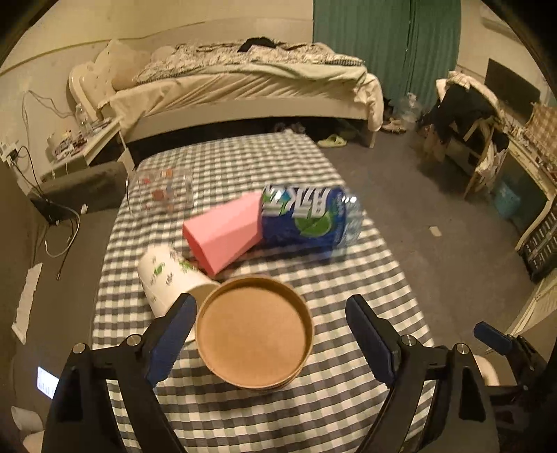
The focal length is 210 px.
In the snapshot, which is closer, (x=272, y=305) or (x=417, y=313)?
(x=272, y=305)

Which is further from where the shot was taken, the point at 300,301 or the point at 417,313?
the point at 417,313

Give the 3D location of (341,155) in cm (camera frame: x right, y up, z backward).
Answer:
(50.1, 58.5, -138.0)

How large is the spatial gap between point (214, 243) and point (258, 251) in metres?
0.07

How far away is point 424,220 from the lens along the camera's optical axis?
1010 mm

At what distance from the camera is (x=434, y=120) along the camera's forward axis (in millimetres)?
1097

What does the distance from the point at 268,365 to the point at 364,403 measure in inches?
5.05

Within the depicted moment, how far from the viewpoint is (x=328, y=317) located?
206 millimetres

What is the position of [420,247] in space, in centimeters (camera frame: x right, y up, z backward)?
(75.5, -4.4, -88.9)

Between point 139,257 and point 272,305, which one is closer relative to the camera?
point 272,305

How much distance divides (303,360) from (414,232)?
1130 mm

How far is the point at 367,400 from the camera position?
147mm

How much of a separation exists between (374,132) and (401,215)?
0.79m

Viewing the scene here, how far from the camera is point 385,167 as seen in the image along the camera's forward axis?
1326 mm

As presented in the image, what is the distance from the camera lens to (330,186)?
1.104ft

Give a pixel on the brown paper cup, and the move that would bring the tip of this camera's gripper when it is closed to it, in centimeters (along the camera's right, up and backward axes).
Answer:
[254,331], offset (-1.0, -2.4, 0.5)

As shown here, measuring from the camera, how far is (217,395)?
156 mm

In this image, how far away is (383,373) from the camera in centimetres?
5.7
